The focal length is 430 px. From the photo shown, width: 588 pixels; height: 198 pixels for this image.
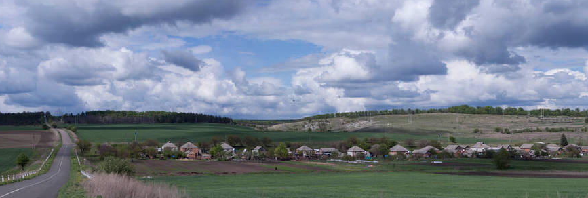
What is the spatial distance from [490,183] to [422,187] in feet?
27.9

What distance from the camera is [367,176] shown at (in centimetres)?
5710

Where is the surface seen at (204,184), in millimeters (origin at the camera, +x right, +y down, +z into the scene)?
(-9656, 9194, 46176)

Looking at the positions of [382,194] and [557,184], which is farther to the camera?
[557,184]

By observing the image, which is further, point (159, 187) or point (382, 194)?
point (382, 194)

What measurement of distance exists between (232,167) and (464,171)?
3911 cm

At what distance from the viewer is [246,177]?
2293 inches

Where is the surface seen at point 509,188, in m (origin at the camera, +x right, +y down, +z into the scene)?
(17.15, 7.10, 34.07)

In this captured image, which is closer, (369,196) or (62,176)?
(369,196)

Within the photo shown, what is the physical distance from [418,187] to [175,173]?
39572mm

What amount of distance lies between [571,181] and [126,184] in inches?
1599

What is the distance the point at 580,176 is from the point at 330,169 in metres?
35.1

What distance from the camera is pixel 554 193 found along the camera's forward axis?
29591mm

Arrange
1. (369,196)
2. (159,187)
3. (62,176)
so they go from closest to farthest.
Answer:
(159,187) → (369,196) → (62,176)

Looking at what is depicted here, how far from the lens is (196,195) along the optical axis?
2854 centimetres

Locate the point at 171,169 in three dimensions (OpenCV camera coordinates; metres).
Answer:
(-20.18, 11.63, 70.79)

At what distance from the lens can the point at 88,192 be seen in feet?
83.5

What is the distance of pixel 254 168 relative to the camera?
7405 cm

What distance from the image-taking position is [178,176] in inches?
2334

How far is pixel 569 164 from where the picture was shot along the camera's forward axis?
76.3 metres

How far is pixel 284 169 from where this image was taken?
238 feet

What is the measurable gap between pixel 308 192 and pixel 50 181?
91.7ft

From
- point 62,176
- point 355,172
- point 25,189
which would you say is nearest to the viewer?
point 25,189
